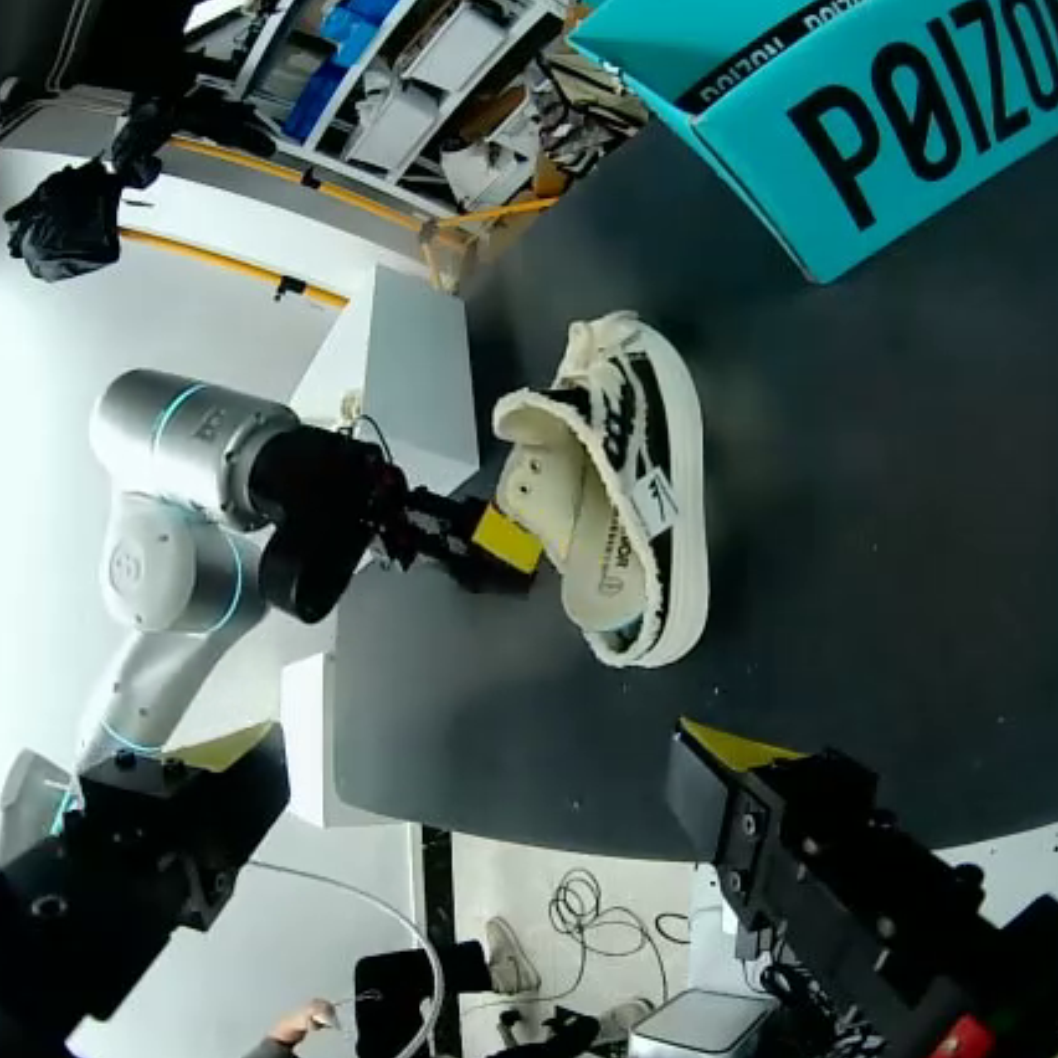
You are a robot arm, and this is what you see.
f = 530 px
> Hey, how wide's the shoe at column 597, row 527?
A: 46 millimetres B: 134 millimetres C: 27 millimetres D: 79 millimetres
B: 134 millimetres
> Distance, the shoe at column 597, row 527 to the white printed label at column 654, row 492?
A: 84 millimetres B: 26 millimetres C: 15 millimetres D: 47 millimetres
D: 47 millimetres
